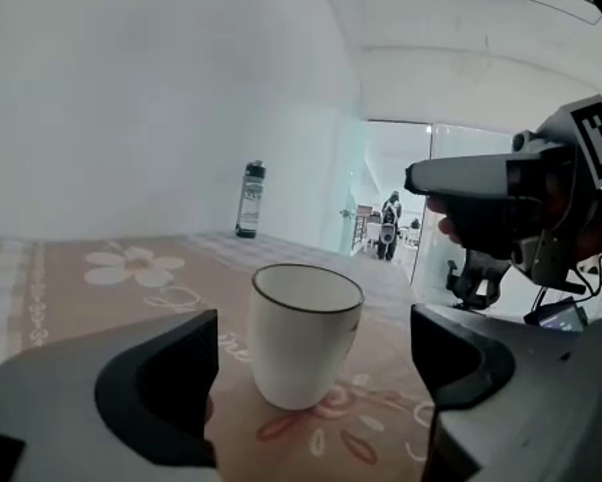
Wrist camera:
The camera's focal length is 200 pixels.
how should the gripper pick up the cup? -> Keep it upright and close the jaws gently on opposite sides of its body.
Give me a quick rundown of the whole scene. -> A white cup with a dark rim sits on a brown patterned tablecloth between the gripper's two jaws, with a bottle further back near a pale wall. Another handheld gripper device is held at the right. Behind it, an open doorway leads to a bright area where a person is visible.
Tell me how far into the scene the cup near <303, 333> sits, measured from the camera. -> Around 0.10 m.
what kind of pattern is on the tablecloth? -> flowers and script lettering
